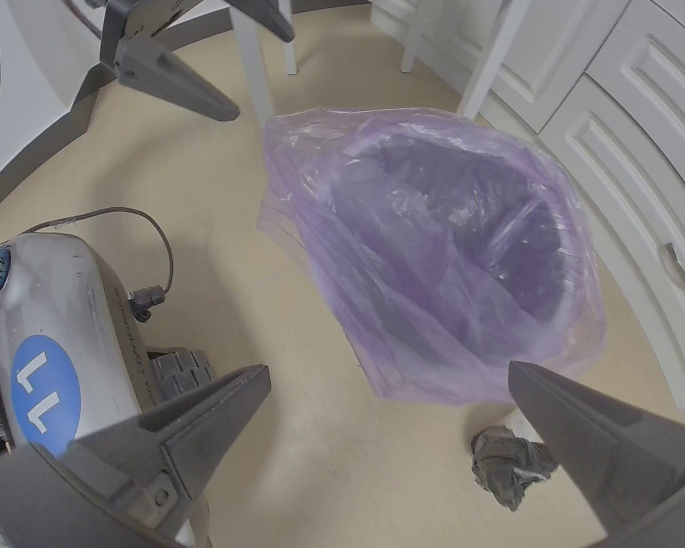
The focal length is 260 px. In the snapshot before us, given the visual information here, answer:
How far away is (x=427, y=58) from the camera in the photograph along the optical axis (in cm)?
57.9

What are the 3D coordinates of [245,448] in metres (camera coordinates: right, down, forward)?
(-0.147, 0.257, 0.346)

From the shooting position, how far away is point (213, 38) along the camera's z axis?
27.63 inches

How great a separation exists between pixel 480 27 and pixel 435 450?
2.757ft

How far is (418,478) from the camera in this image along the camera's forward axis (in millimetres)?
325

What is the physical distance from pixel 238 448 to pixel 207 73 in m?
0.932

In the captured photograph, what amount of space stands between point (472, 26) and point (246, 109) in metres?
0.587

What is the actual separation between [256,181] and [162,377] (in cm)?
37.0

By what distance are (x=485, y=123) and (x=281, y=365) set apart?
718mm

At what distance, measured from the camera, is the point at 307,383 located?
0.375 meters

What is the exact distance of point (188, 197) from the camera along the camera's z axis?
1.560 ft

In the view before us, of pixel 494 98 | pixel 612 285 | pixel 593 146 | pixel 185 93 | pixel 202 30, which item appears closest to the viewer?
pixel 185 93

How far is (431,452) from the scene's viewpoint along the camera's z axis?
337 mm

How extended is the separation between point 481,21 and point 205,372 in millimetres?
857

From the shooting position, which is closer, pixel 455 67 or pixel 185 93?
pixel 185 93

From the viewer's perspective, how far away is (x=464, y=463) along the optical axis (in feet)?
1.074

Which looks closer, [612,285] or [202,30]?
[612,285]

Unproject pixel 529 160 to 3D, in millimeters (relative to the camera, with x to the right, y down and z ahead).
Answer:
(173, -102, 187)

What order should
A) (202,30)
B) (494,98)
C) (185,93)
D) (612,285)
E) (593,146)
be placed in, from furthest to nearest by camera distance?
(202,30), (494,98), (612,285), (593,146), (185,93)

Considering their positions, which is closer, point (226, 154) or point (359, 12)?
point (226, 154)

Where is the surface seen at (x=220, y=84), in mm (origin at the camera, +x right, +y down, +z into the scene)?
(-367, -517, 596)

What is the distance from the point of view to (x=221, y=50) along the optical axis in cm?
66.2

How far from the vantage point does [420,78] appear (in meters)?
0.598
